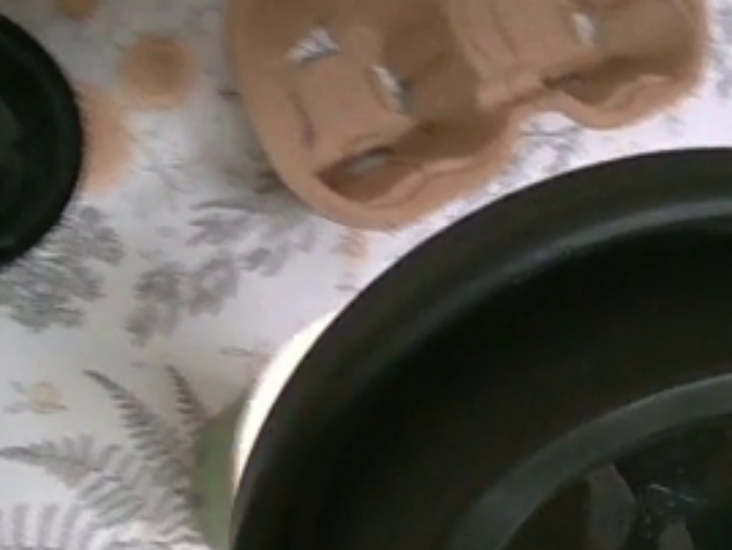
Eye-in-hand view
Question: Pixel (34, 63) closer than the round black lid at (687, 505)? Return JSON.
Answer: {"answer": false}

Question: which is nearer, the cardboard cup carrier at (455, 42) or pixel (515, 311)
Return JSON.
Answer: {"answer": "pixel (515, 311)"}

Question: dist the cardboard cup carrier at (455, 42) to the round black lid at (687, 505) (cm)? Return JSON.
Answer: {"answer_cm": 33.6}

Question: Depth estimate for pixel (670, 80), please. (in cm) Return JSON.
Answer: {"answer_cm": 43.7}

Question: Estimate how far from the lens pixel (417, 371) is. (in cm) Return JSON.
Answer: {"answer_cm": 8.8}

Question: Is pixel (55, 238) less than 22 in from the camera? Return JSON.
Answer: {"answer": true}

